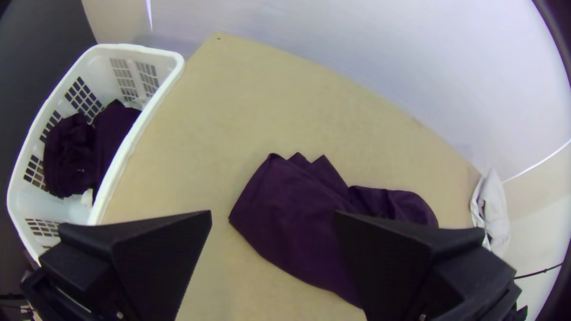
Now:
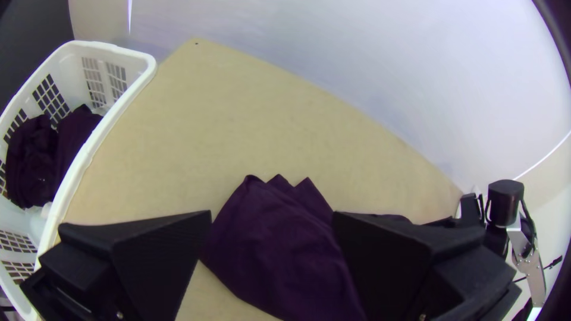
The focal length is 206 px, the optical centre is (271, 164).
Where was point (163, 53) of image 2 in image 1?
[188, 47]
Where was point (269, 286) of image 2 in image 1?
[287, 248]
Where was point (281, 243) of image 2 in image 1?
[298, 210]
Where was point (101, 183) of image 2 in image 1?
[145, 167]
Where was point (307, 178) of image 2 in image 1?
[323, 155]
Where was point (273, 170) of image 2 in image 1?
[293, 148]
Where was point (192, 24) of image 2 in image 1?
[212, 18]
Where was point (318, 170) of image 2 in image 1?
[334, 148]
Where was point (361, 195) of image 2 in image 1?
[374, 171]
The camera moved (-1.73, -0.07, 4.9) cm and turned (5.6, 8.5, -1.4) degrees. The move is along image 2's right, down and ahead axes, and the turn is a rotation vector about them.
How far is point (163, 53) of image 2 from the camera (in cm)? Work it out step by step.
Match in image 1: (188, 47)
Lens distortion: too large to triangulate
Estimated depth ≈ 57.6 cm
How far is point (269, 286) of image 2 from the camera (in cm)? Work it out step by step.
Match in image 1: (287, 248)
Lens distortion: too large to triangulate
Estimated depth ≈ 21.7 cm
